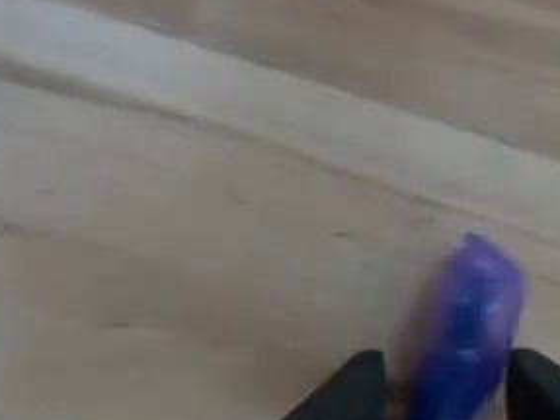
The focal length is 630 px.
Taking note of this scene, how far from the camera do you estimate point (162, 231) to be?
10.1 cm

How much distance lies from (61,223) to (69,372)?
0.080ft

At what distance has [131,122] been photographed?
0.098m

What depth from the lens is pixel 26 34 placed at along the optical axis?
9.6cm

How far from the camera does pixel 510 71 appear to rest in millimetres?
95

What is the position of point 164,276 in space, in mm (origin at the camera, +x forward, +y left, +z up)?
(103, 17, -11)

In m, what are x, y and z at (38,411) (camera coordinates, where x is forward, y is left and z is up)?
(0.108, 0.039, -0.033)

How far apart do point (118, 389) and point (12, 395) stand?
1.6 cm

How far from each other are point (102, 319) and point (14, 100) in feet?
0.113

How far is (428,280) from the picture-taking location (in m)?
0.102

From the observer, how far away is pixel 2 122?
0.324 ft

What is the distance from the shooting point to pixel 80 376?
0.106m

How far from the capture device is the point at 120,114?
0.098 metres

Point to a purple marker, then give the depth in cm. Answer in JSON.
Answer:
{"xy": [469, 297], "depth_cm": 9.7}

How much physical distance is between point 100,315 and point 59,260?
1.0 centimetres
